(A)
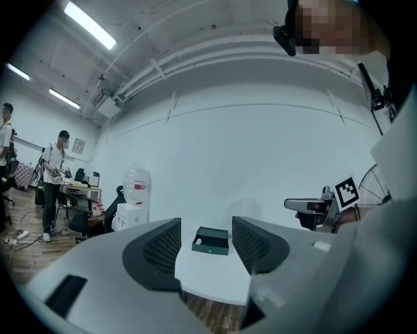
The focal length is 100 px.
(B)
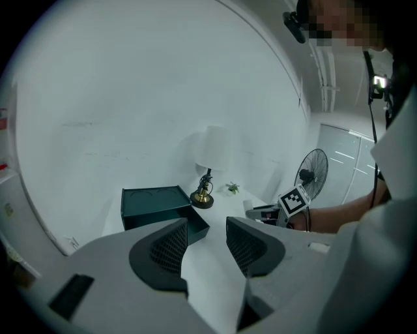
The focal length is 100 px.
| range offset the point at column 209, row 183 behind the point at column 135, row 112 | 0.31 m |
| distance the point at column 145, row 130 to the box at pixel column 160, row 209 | 0.32 m |
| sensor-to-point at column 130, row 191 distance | 0.33 m |
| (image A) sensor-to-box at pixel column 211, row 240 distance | 0.68 m |
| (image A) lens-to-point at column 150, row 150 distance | 1.43 m |
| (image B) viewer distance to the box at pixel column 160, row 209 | 0.30 m |
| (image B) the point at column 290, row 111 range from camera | 0.92 m |
